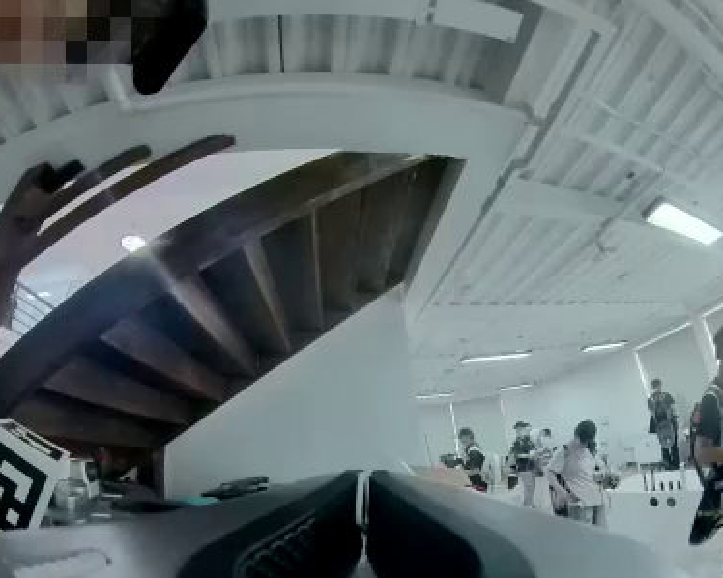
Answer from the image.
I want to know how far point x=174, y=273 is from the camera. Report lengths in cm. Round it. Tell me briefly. The depth is 81 cm.
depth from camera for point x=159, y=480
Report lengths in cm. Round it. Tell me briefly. Its depth is about 147 cm.
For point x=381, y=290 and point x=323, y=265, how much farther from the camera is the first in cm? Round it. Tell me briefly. About 60 cm further away.
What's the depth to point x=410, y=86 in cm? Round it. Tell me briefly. Maybe 100 cm.
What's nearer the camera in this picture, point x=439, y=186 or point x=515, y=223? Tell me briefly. Should be point x=439, y=186.
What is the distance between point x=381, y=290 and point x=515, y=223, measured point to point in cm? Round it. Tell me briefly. Roughly 110 cm in a straight line.
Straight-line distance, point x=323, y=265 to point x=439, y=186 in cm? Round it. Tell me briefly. Estimated: 76 cm.
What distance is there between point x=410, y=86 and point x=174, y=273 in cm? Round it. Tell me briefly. 104 cm or so.
